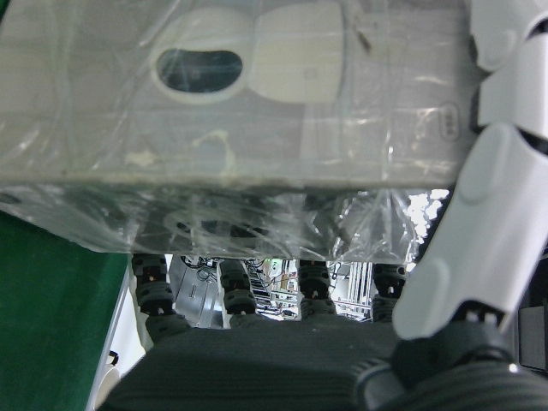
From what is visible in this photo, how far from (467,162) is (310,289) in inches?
5.37

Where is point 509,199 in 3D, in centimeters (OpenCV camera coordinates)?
(4.8, -0.2, 8.1)

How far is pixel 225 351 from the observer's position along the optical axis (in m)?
0.10

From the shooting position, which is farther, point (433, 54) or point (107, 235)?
point (107, 235)

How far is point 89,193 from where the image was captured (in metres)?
0.11

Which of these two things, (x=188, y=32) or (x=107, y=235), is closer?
(x=188, y=32)

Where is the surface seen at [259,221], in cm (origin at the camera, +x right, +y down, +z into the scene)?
(-0.5, 0.4, 13.1)

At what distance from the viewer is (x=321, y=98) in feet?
0.33

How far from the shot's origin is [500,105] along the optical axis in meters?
0.09

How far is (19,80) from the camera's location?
11.4 cm

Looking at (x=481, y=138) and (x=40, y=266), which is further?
(x=40, y=266)

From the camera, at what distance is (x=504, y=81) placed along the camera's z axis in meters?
0.09

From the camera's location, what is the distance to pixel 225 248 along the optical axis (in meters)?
0.17

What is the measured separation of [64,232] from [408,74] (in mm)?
141

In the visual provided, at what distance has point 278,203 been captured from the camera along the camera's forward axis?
11.0 cm

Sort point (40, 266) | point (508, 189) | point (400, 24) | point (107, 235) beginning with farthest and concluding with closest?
point (40, 266)
point (107, 235)
point (400, 24)
point (508, 189)

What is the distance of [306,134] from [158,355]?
0.07m

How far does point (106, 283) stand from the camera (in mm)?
243

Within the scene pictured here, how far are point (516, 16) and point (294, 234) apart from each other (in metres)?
0.09

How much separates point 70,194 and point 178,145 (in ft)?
0.13

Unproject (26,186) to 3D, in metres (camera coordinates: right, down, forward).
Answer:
(-0.070, -0.006, 0.111)

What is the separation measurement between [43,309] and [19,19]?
0.13 meters

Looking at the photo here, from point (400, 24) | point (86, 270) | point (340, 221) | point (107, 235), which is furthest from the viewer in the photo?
point (86, 270)
